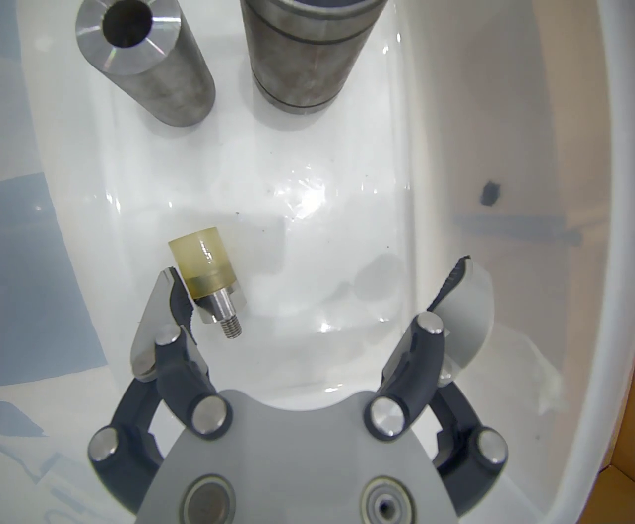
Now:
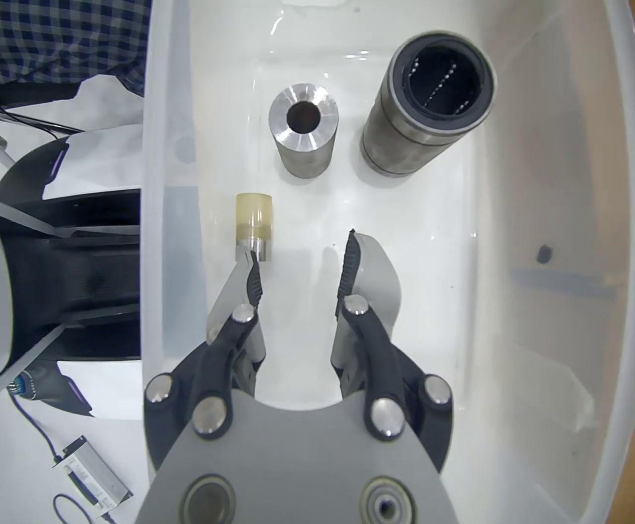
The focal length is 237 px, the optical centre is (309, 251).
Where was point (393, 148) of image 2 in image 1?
[275, 58]
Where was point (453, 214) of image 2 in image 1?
[383, 156]
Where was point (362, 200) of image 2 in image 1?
[266, 149]
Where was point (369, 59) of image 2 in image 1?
out of view
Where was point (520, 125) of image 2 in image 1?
[452, 24]
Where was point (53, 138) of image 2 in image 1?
out of view
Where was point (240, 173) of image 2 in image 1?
[92, 131]
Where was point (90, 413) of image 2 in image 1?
[45, 432]
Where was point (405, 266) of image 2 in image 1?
[331, 228]
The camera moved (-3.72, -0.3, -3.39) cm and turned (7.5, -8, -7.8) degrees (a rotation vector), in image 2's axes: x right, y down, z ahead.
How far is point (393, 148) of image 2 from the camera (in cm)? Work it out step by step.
In image 1: (275, 58)
Lens distortion: too large to triangulate
Depth by eye ≈ 12.8 cm
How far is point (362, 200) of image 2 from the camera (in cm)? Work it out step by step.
In image 1: (266, 149)
Lens distortion: small
Corrected for the turn = (266, 149) rotated by (-7.5, 8, 7.8) degrees = (312, 183)
Shift in x = 312 - 362 = -50 px
Pixels from centre = 312 - 309 = 3 px
Depth = (focal length × move right - pixels from centre × move ahead) / shift = (237 × (-3.72) - 3 × (-3.39)) / (-50) = (-881.64 - (-10.17)) / (-50) = -871.47 / (-50) = 17.4 cm
